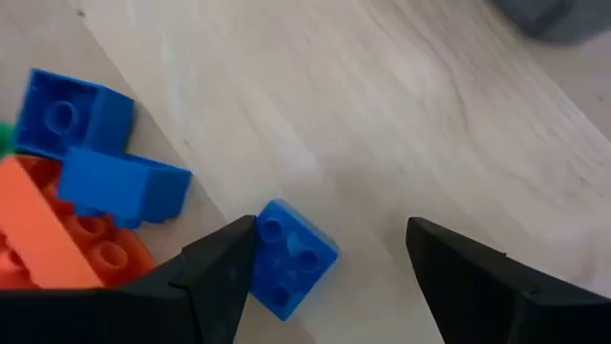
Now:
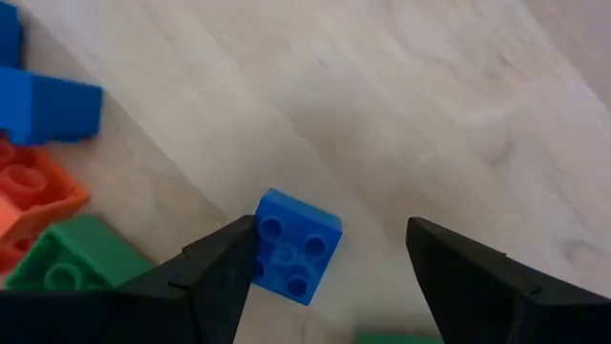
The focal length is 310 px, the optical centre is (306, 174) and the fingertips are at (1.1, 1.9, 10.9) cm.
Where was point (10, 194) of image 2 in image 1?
[97, 269]
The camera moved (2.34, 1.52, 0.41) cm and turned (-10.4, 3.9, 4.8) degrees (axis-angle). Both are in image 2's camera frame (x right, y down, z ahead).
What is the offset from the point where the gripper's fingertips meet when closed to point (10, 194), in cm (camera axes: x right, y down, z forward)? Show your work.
In image 1: (97, 269)
Lens distortion: small
Without the rotation = (97, 269) rotated by (10.4, -3.9, -4.8) degrees = (82, 231)
Shift in x = 82 - 10 = 72 px
Pixels from centre = 82 - 306 = -224 px
Depth = (focal length * move right - pixels from centre * move ahead) / shift = (310 * 2.34 - (-224) * 0.41) / 72 = (725.4 - (-91.84)) / 72 = 817.24 / 72 = 11.4 cm
Right of the camera ~ -11.1 cm
Down from the camera ~ 0.8 cm
Offset = (right, down, depth) - fingertips = (-11.1, 0.8, 11.4) - (1.1, 1.9, 10.9) = (-12.2, -1.1, 0.5) cm
Is that point where the fingertips would close? no
